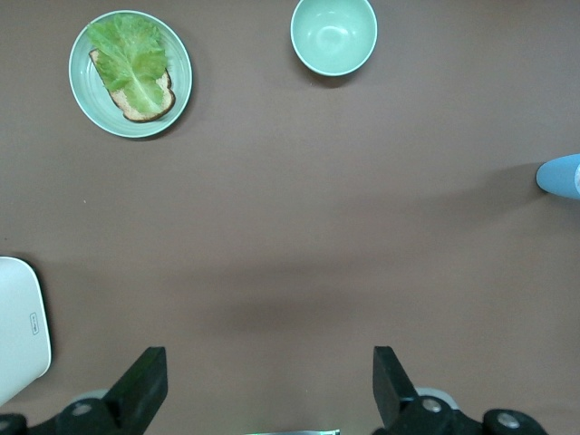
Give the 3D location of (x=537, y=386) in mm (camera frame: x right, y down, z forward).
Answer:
(483, 326, 687)

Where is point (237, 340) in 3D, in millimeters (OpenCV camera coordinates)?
(-104, 224, 661)

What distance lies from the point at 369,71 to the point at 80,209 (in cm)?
56.3

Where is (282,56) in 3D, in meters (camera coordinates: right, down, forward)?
(-0.018, -0.279, 0.593)

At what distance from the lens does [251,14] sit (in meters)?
0.582

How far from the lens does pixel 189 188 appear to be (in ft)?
2.038

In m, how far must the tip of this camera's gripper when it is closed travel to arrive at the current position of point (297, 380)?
0.566

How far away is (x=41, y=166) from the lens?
0.609 m

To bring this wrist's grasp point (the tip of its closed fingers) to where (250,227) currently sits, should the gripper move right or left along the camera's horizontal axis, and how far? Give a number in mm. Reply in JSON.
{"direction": "left", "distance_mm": 66}

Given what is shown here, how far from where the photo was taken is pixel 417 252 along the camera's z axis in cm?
64.5

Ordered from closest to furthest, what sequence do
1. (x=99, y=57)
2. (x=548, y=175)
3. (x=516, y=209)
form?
(x=99, y=57)
(x=548, y=175)
(x=516, y=209)

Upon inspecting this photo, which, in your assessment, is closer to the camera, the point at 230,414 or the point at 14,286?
the point at 14,286

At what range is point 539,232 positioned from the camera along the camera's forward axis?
25.37 inches

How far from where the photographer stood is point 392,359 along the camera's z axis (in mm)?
135

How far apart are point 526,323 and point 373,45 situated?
583 mm

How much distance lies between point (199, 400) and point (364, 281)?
0.393 meters

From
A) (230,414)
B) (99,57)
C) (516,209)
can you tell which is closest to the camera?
(99,57)

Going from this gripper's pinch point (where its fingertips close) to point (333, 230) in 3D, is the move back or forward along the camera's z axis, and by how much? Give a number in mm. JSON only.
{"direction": "forward", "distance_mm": 472}

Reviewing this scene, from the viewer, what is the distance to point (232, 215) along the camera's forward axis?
2.063 ft

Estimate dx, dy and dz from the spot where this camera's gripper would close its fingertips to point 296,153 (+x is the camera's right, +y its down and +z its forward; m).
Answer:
(0.017, -0.181, 0.452)

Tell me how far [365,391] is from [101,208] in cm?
60.2

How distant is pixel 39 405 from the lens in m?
0.671

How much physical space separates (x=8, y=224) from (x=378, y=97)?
0.692 m

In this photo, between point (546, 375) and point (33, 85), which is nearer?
point (33, 85)

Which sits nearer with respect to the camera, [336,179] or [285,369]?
[336,179]

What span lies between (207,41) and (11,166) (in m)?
0.405

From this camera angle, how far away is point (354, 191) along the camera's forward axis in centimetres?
62.7
